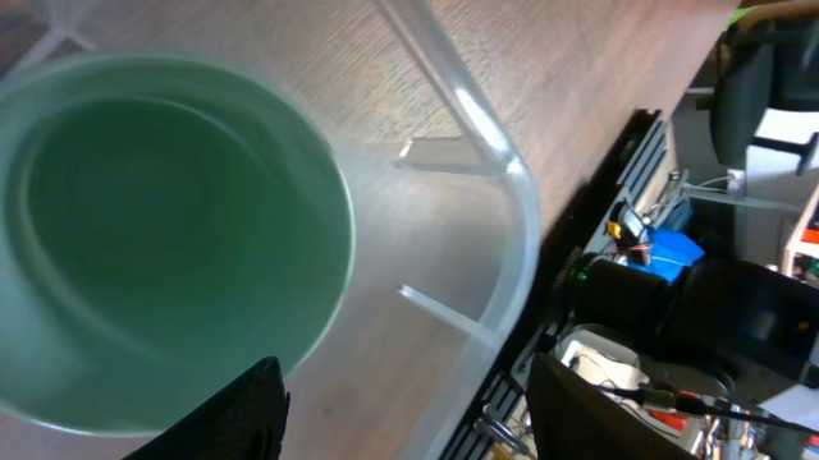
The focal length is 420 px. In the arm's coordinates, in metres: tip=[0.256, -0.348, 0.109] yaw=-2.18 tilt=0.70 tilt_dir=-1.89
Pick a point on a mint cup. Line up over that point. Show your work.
Mint cup: pixel (177, 238)
Spot straight below the gripper: (250, 257)
Offset right in the picture ≈ -0.024 m
Offset up in the picture ≈ 0.010 m
Picture right, in the arm's axes = (cos(yaw), sin(yaw)) = (cos(-2.18), sin(-2.18)) = (-0.572, -0.820)
Picture up, in the arm's axes = (-sin(yaw), cos(yaw)) = (0.820, -0.572)
Move = offset right × picture right + offset up × picture up = -0.024 × (-0.572, -0.820) + 0.010 × (0.820, -0.572) = (0.022, 0.014) m
New position = tip + move = (0.256, -0.348) + (0.022, 0.014) = (0.278, -0.334) m
Length of the move = √(0.022² + 0.014²) = 0.026 m
Lined up to begin with (within 0.02 m)? 0.026 ≥ 0.02, so no
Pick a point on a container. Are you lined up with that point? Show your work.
Container: pixel (360, 58)
Spot straight below the gripper: (250, 257)
Offset right in the picture ≈ 0.068 m
Offset up in the picture ≈ 0.085 m
Picture right, in the arm's axes = (cos(yaw), sin(yaw)) = (cos(-2.18), sin(-2.18)) = (-0.572, -0.820)
Picture up, in the arm's axes = (-sin(yaw), cos(yaw)) = (0.820, -0.572)
Move = offset right × picture right + offset up × picture up = 0.068 × (-0.572, -0.820) + 0.085 × (0.820, -0.572) = (0.031, -0.104) m
New position = tip + move = (0.256, -0.348) + (0.031, -0.104) = (0.287, -0.452) m
Length of the move = √(0.031² + (-0.104)²) = 0.109 m
Lined up (within 0.02 m)? 0.109 ≥ 0.02, so no
